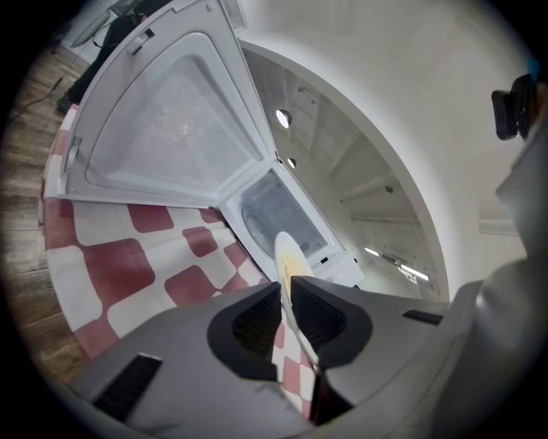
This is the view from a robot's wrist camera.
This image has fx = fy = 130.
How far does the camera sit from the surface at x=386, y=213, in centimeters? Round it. 262 centimeters.
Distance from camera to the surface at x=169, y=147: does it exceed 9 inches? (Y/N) N
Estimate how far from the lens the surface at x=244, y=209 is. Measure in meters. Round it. Approximately 0.47 meters.
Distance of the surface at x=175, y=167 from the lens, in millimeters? Roughly 158 millimeters from the viewpoint.
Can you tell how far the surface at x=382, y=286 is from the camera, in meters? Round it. Around 3.63 meters.
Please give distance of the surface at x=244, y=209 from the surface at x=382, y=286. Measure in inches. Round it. Roughly 220 inches.
